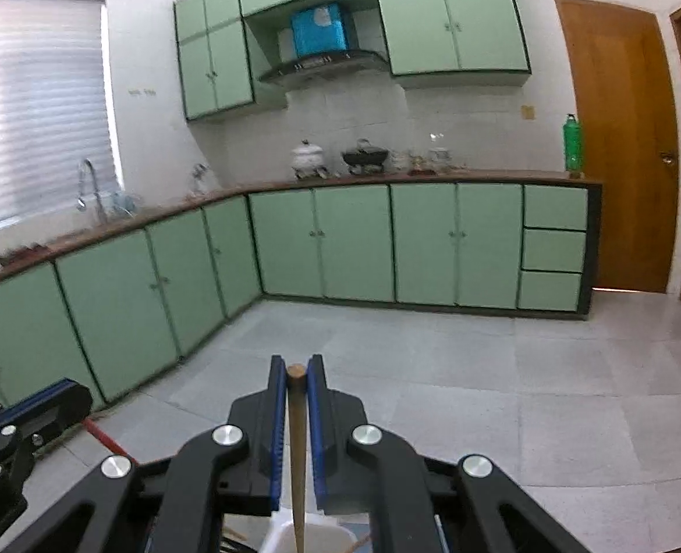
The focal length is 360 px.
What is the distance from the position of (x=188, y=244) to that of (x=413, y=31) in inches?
66.49

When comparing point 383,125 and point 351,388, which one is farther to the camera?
point 383,125

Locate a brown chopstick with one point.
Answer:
[297,470]

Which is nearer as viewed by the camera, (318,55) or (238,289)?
(318,55)

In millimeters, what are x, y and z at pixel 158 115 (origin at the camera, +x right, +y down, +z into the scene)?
(-1224, -1128, 2044)

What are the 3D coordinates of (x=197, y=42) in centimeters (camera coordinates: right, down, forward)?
(-96.7, -170.4, 200.7)

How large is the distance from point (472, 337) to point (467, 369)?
28.8 centimetres

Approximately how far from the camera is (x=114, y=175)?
180.2 centimetres

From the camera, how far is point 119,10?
153.9 cm

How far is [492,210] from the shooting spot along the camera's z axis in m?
1.723

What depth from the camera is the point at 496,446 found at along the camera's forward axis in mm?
1047

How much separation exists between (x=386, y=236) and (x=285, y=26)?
1722 mm

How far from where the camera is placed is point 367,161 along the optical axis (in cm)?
210.2

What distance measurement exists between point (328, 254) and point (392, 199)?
1.751ft

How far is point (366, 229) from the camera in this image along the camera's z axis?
2020 millimetres

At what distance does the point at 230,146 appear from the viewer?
2.719m

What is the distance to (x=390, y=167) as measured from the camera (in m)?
2.134

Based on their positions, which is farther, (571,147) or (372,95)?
(372,95)
